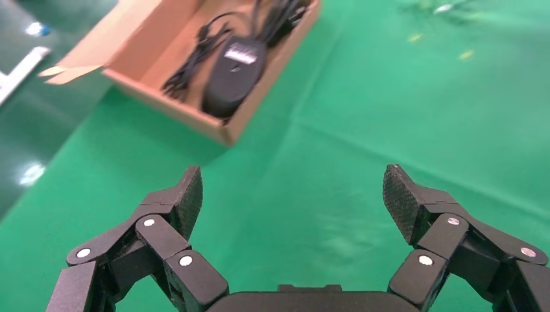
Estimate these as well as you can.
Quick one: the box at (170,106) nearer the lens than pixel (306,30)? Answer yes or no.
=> yes
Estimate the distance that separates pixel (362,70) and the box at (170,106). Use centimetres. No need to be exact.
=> about 25 cm
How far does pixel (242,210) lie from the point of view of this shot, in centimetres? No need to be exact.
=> about 32 cm
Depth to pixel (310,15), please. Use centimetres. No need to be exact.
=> about 37 cm
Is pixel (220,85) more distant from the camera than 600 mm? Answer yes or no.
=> no
